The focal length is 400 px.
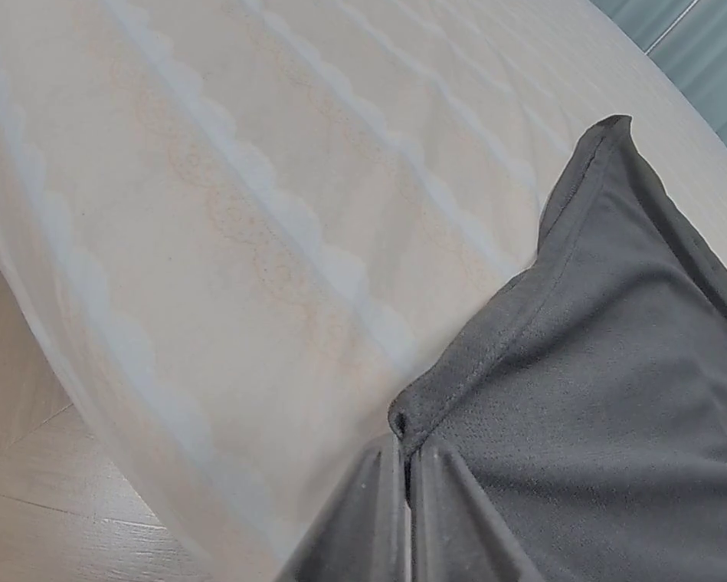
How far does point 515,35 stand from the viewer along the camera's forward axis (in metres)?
0.358

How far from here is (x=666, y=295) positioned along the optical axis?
0.717 feet

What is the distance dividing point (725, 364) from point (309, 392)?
0.285 m

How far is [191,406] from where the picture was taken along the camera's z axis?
11.8cm

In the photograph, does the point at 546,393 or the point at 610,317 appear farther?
the point at 610,317

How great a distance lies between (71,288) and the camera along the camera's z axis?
117 millimetres

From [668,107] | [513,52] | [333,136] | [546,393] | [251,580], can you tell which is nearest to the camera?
[251,580]

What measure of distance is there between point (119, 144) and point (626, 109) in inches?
21.69

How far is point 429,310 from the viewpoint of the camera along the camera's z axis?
15.8 cm

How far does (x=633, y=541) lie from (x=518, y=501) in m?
0.067

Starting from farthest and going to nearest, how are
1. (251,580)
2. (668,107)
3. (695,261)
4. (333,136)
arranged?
(668,107) > (695,261) > (333,136) > (251,580)

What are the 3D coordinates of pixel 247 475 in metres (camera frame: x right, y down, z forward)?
(-0.036, 0.057, 0.116)

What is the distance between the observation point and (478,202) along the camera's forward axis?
0.195 m

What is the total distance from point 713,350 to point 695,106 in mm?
1498

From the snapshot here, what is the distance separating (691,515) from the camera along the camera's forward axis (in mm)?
146

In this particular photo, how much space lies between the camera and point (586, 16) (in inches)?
27.33

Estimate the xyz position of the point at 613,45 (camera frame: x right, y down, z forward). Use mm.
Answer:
(536, -525, 652)

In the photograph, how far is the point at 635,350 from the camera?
7.14 inches

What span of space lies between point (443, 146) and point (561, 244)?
85 millimetres

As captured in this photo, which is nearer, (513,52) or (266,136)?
(266,136)

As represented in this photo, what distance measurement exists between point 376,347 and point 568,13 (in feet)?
2.731

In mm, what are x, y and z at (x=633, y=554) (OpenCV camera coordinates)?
(109, 116, 129)

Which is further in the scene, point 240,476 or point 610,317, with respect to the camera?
point 610,317
